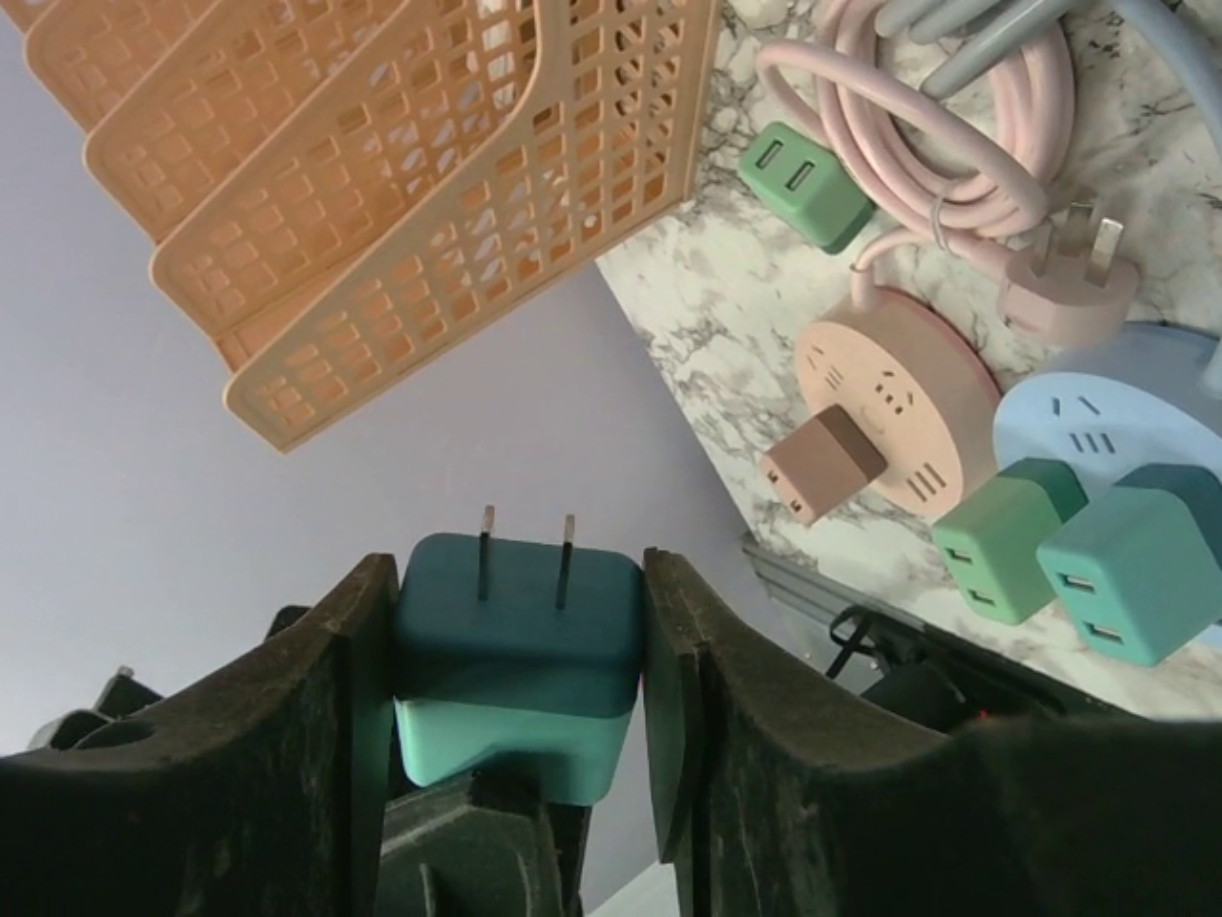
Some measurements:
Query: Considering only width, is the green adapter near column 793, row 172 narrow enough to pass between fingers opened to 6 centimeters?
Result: Yes.
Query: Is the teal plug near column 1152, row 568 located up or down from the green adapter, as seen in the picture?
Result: down
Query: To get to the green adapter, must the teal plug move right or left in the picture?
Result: left
